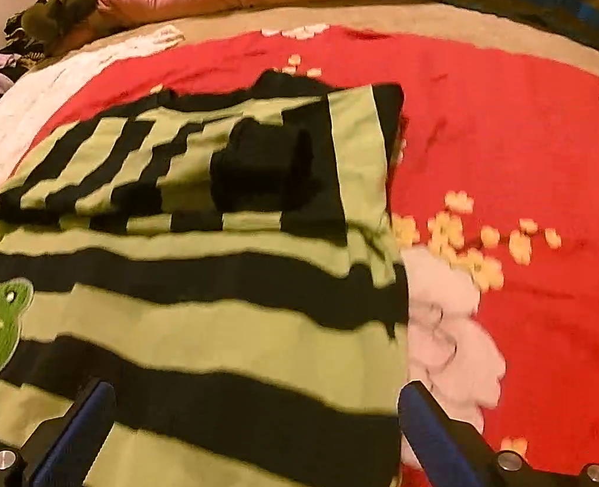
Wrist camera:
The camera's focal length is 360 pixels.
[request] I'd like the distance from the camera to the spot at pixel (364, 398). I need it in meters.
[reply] 0.150 m
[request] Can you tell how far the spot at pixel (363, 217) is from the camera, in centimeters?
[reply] 22.6 cm
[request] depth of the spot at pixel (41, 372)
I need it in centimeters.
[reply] 17.2 cm
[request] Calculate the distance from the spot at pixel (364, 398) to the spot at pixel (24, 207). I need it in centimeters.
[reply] 34.4 cm
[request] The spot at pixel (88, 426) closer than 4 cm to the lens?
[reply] No
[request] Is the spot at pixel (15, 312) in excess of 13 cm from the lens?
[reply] Yes
